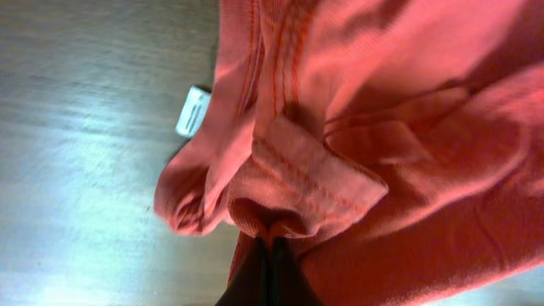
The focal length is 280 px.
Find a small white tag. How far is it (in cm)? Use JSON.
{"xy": [197, 102], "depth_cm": 15.3}
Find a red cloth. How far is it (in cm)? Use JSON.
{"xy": [363, 153], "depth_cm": 16.4}
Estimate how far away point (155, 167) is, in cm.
18.9
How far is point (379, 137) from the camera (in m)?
0.163
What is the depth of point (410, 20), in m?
0.125
